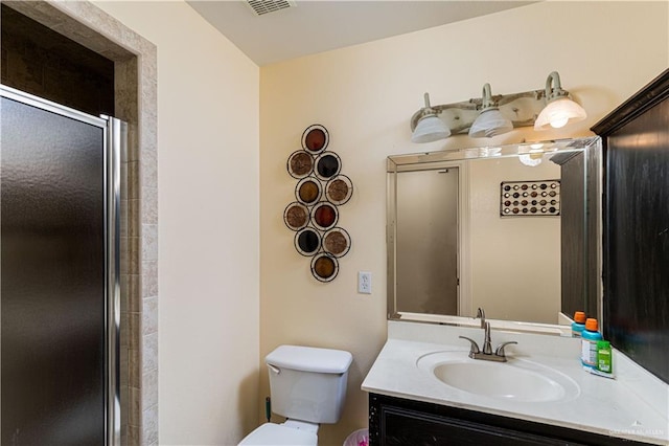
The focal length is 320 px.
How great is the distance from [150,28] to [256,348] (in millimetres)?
1708

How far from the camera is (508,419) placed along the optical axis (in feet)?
3.36

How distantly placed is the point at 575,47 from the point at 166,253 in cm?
199

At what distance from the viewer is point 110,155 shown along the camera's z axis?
1195 millimetres

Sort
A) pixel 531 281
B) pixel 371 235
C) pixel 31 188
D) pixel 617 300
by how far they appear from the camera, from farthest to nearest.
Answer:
1. pixel 371 235
2. pixel 531 281
3. pixel 617 300
4. pixel 31 188

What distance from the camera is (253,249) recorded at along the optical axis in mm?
1946

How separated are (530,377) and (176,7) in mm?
2171

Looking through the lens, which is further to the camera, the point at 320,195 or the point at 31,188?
the point at 320,195

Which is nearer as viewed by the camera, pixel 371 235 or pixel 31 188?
pixel 31 188

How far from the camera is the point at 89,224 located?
114 cm

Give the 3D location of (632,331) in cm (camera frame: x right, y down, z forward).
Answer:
(106, 38, 115)

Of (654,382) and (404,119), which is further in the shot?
(404,119)

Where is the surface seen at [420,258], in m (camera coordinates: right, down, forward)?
(0.45, 0.18, 1.68)

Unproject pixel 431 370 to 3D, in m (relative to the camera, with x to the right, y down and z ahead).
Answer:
(0.41, 0.62, 1.36)

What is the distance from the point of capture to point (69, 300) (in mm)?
1072

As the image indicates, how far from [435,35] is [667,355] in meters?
1.59

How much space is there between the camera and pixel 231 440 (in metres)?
1.75

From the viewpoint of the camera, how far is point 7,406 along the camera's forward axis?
35.9 inches

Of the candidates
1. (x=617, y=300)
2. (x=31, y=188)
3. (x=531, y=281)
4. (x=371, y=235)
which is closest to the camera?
(x=31, y=188)

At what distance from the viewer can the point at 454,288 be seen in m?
1.61

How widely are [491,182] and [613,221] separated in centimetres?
48

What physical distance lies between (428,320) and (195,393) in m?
1.17

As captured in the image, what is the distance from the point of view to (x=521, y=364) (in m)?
1.37
